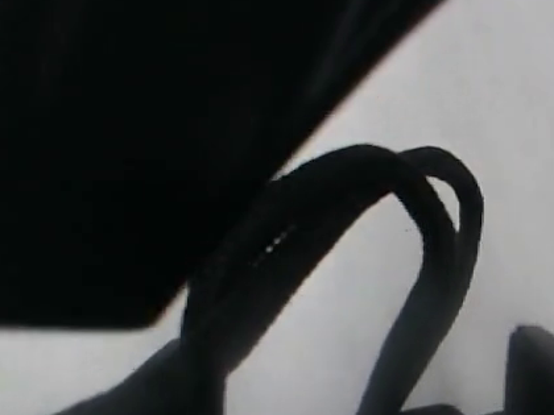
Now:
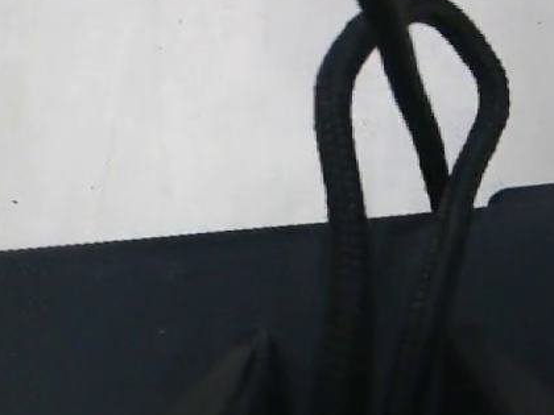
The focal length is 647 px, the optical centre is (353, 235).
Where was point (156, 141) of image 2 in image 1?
[50, 366]
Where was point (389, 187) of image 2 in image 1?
[281, 394]
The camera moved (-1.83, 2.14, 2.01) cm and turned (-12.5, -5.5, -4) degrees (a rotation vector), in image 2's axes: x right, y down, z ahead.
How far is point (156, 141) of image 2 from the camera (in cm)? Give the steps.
In image 1: (50, 366)
Lens distortion: small
With the camera's turn undone = (50, 366) rotated by (12.5, 5.5, 4) degrees = (124, 203)
Shift in y = 203 − 141 = 62 px
Pixels from centre = 203 − 235 = -32 px
Depth = (focal length × move down − pixels from centre × move ahead) / shift = (647 × 2.14 − (-32) × 2.01) / 62 = (1384.58 − (-64.32)) / 62 = 1448.9 / 62 = 23.4 cm
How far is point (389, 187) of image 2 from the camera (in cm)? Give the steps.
In image 1: (281, 394)
Lens distortion: small
With the camera's turn undone = (281, 394) rotated by (12.5, 5.5, 4) degrees = (339, 246)
Shift in y = 246 − 187 = 59 px
Pixels from centre = 246 − 235 = 11 px
Depth = (focal length × move down − pixels from centre × move ahead) / shift = (647 × 2.14 − 11 × 2.01) / 59 = (1384.58 − 22.11) / 59 = 1362.47 / 59 = 23.1 cm
